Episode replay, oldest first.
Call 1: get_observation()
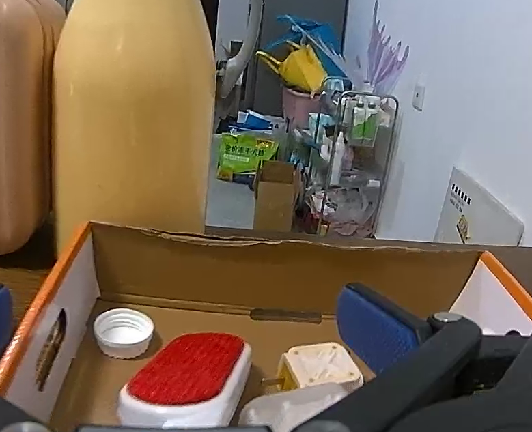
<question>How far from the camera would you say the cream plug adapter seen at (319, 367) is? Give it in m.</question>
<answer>about 0.310 metres</answer>
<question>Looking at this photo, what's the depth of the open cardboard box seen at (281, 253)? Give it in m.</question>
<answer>about 0.390 metres</answer>
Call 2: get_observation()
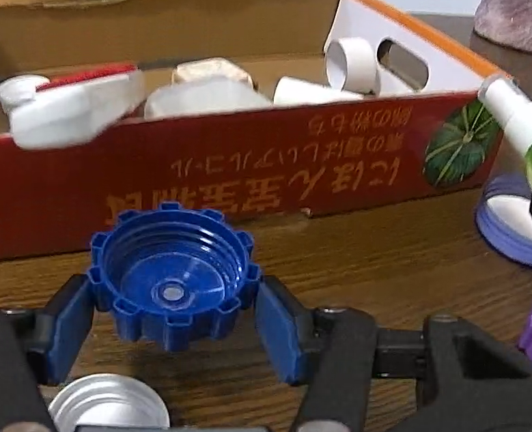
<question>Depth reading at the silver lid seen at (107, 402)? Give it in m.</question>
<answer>about 0.159 metres</answer>
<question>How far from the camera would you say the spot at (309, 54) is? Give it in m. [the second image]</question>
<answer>about 0.462 metres</answer>
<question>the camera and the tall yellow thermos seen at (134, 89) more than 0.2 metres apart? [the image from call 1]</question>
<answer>yes</answer>
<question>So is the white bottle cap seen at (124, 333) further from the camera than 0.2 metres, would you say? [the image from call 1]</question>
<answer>yes</answer>
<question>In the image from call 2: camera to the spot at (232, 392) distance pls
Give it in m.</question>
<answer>about 0.186 metres</answer>
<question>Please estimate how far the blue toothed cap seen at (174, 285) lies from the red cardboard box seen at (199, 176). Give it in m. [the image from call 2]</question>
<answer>about 0.077 metres</answer>
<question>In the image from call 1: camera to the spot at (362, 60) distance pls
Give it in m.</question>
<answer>about 2.489 metres</answer>
